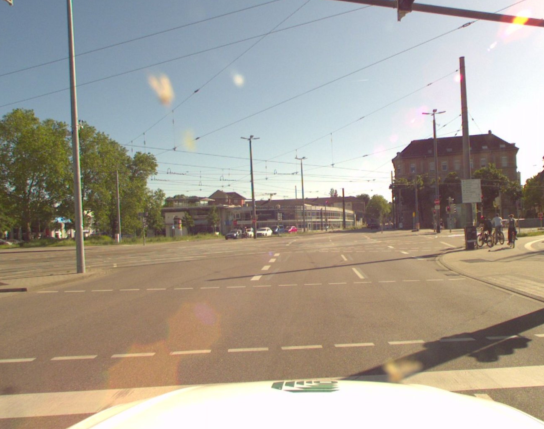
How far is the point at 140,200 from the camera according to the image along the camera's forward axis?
244 feet

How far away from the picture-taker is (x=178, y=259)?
21091 millimetres

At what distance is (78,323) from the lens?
7.07 metres

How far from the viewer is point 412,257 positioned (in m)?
18.2

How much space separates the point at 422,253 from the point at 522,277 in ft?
30.9

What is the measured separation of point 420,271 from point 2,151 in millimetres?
65522

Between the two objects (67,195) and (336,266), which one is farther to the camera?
(67,195)

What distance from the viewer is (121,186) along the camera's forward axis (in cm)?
6885

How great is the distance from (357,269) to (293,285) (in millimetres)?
4448

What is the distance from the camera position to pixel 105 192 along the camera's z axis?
64.6 meters

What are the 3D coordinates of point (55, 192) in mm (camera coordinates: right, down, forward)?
(-31394, -3135, 62098)

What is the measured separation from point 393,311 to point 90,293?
7.49 metres

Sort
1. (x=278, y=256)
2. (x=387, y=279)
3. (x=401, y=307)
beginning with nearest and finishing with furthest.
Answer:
(x=401, y=307)
(x=387, y=279)
(x=278, y=256)

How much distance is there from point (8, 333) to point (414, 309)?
21.8ft

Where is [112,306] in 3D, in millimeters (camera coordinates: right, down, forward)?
(-3215, 1865, 8492)

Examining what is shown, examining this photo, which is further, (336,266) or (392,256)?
(392,256)

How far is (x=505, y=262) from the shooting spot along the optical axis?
13.8 m

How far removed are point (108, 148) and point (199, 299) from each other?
6906cm

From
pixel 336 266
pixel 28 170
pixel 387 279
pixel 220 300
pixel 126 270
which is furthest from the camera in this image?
pixel 28 170

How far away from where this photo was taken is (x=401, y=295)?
8.82 m

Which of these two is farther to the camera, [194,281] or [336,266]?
[336,266]

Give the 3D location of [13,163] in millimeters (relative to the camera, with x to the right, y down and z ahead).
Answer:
(-35756, -7023, 59618)

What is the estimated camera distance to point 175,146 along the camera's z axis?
814 inches
